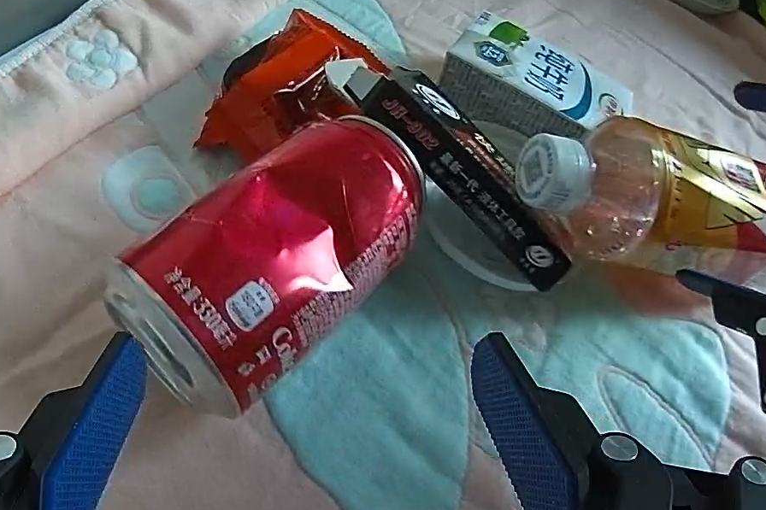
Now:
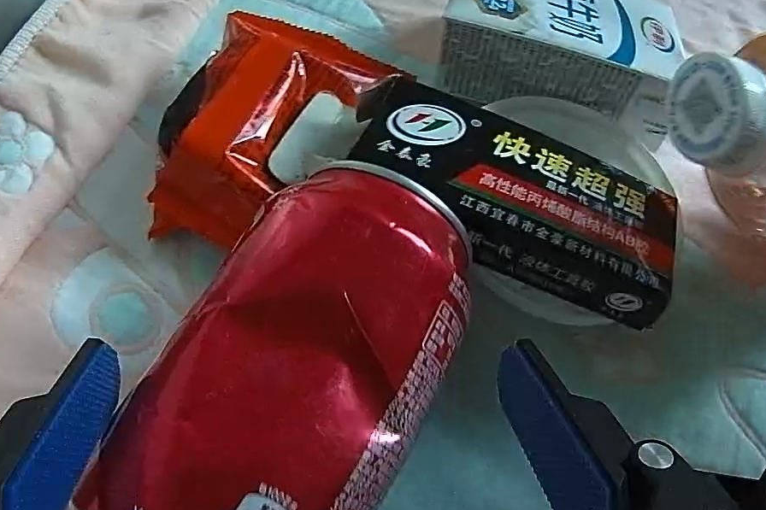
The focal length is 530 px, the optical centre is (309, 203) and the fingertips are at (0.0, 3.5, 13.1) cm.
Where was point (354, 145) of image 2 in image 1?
[368, 108]
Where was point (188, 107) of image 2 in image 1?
[249, 62]
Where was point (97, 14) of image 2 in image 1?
out of view
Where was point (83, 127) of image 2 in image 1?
[162, 58]
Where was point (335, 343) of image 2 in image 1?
[328, 213]
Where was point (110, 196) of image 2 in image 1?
[170, 112]
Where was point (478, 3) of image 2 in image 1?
[476, 49]
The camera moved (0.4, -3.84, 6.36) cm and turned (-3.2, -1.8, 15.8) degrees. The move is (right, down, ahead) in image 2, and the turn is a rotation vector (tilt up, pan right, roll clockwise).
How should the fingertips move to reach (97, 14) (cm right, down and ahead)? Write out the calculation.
Match in image 1: out of view, so can't triangulate
Depth ≈ 23.6 cm
Right of the camera ≈ -10.6 cm
Down from the camera ≈ -9.4 cm
Offset = (right, down, depth) − fingertips = (-10.6, -9.4, 23.6) − (0.0, 3.5, 13.1) = (-10.6, -12.9, 10.5) cm
Would closing now pinch that exact spot? no
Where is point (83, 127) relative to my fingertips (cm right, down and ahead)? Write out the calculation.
Match in image 1: (162, 58)
Lens distortion: too large to triangulate
Depth ≈ 20.7 cm
Right of the camera ≈ -9.5 cm
Down from the camera ≈ -3.2 cm
Offset = (right, down, depth) − fingertips = (-9.5, -3.2, 20.7) − (0.0, 3.5, 13.1) = (-9.5, -6.7, 7.6) cm
Would closing now pinch that exact spot? no
